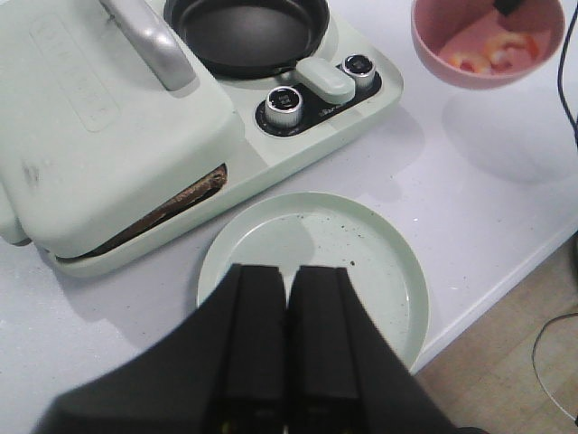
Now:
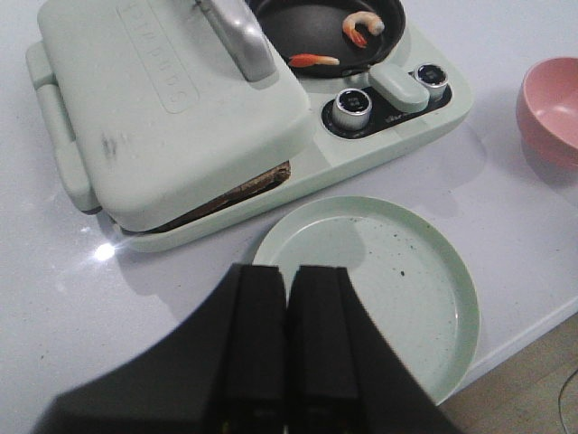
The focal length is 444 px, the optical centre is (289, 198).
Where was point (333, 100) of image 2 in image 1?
[265, 100]
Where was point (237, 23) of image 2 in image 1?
[147, 33]
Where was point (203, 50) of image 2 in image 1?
[121, 64]
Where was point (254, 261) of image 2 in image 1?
[201, 272]
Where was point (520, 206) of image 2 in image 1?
[461, 183]
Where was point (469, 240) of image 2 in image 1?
[414, 222]
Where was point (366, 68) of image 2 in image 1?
[294, 64]
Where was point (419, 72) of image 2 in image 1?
[347, 63]
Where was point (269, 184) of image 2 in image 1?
[207, 192]
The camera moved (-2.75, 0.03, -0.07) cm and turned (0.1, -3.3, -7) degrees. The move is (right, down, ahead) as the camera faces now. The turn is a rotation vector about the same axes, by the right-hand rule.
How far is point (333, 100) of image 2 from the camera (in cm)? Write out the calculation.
Same point in image 1: (265, 100)
Lens distortion: small
Without the rotation = (265, 100) rotated by (-0.1, 3.3, 7) degrees = (303, 100)
Shift in x = 303 - 333 = -30 px
Pixels from centre = 303 - 289 = 14 px
Depth = (focal length · move right - pixels from centre · move ahead) / shift = (444 · (-2.75) - 14 · (-0.07)) / (-30) = (-1221 - (-0.98)) / (-30) = -1220.02 / (-30) = 40.7 cm
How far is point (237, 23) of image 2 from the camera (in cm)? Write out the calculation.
Same point in image 1: (147, 33)
Lens distortion: small
Without the rotation = (147, 33) rotated by (-0.1, 3.3, 7) degrees = (195, 22)
Shift in x = 195 - 237 = -42 px
Pixels from centre = 195 - 289 = -94 px
Depth = (focal length · move right - pixels from centre · move ahead) / shift = (444 · (-2.75) - (-94) · (-0.07)) / (-42) = (-1221 - 6.58) / (-42) = -1227.58 / (-42) = 29.2 cm
